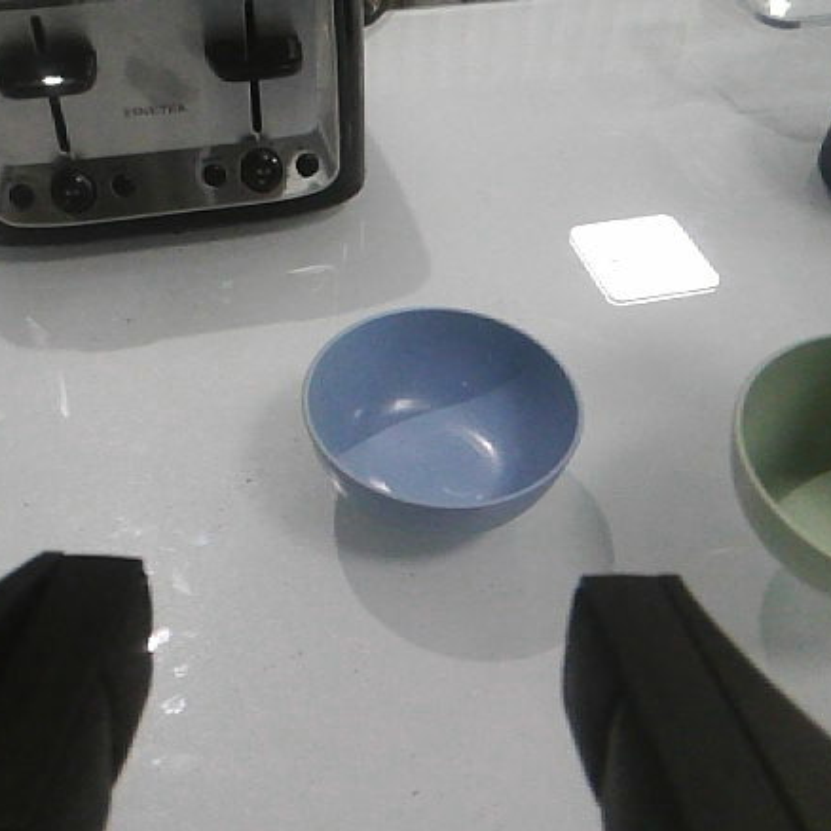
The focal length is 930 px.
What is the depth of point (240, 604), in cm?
43.1
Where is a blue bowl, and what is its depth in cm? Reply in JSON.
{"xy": [443, 418], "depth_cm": 50.7}
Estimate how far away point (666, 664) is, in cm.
9.2
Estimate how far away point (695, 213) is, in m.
0.660
